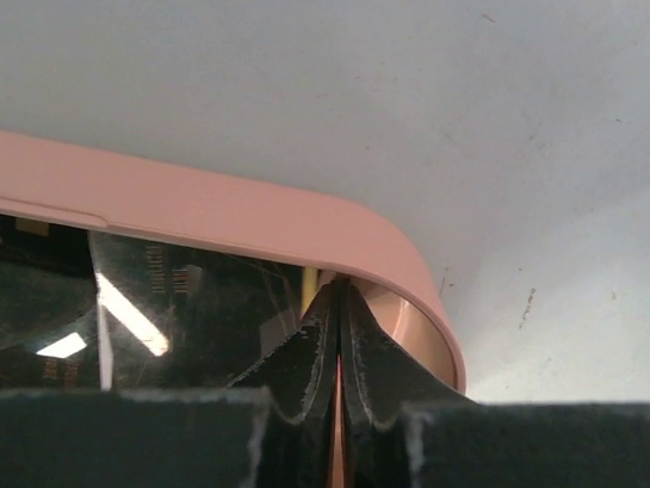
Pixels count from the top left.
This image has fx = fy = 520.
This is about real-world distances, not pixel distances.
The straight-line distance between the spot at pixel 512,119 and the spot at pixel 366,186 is 1.7 inches.
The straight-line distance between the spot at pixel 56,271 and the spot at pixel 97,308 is 0.8 inches.
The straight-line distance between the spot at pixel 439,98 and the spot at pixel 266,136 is 1.8 inches.
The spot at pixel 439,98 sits 5.2 inches from the camera.
